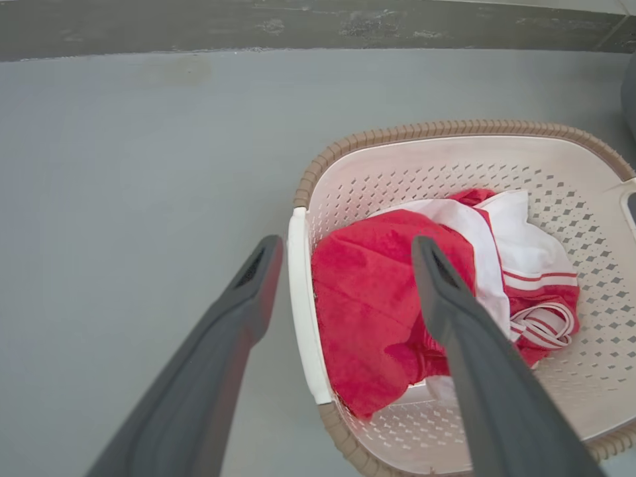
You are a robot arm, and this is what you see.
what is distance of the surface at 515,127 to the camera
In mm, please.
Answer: 255
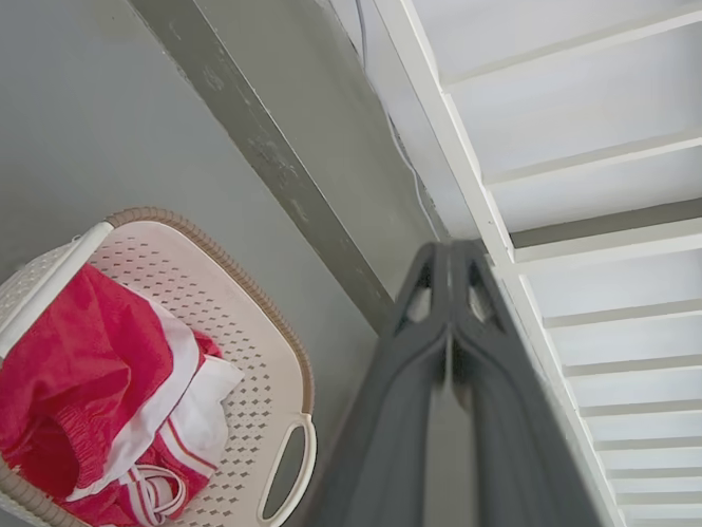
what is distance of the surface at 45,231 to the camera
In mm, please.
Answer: 510
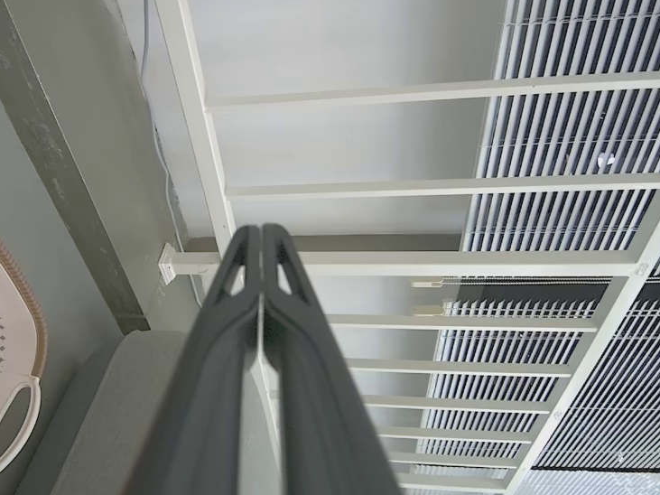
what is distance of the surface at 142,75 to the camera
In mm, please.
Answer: 868
